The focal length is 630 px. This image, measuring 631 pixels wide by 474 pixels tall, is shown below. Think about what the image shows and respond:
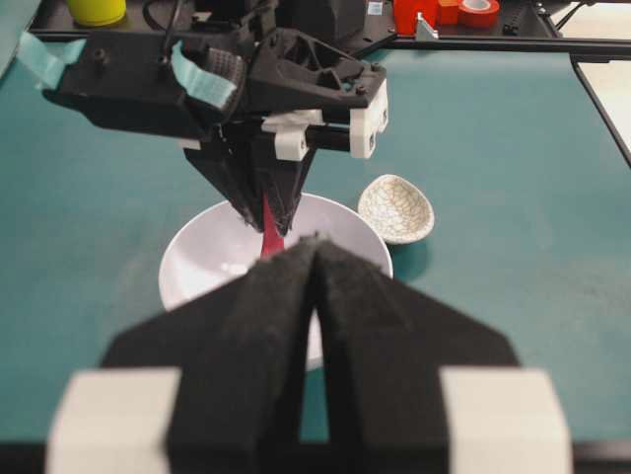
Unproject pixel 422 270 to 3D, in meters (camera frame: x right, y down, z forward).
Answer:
(0.086, 0.028, 0.460)

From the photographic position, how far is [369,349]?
62 millimetres

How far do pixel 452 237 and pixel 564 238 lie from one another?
0.288 ft

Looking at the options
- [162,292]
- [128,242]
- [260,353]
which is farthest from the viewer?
[128,242]

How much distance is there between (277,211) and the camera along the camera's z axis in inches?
12.73

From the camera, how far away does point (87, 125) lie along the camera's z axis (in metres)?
0.603

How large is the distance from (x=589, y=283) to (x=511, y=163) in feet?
0.481

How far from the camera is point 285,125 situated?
287 mm

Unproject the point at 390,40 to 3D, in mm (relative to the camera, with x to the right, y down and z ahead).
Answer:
(99, -219, 719)

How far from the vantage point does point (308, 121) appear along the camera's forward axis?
0.941ft

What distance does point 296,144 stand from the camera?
0.286 meters

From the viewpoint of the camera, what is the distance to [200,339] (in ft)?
0.219

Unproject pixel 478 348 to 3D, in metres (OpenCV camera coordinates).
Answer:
(0.018, 0.012, 0.064)

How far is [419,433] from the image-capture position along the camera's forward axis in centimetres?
5.1

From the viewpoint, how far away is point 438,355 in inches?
2.42

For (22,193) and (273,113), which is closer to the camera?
(273,113)

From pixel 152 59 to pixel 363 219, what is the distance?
21.7 centimetres

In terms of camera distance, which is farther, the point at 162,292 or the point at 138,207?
the point at 138,207

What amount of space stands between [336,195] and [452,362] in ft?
1.527

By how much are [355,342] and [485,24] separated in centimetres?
78.1

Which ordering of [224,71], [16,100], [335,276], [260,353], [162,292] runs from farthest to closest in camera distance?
[16,100] > [162,292] > [224,71] > [335,276] > [260,353]

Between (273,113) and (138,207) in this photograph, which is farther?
(138,207)

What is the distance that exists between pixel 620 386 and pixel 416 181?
0.229 metres
